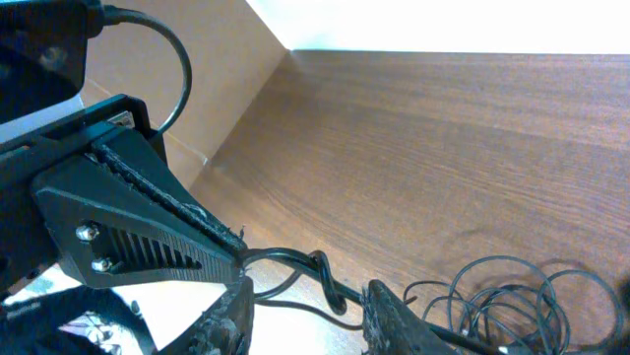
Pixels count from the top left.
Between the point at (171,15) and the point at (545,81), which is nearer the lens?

the point at (545,81)

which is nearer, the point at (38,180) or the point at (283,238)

the point at (38,180)

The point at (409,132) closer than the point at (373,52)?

yes

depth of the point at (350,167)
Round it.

roughly 0.60 metres

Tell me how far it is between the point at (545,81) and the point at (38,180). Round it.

roughly 0.58 metres

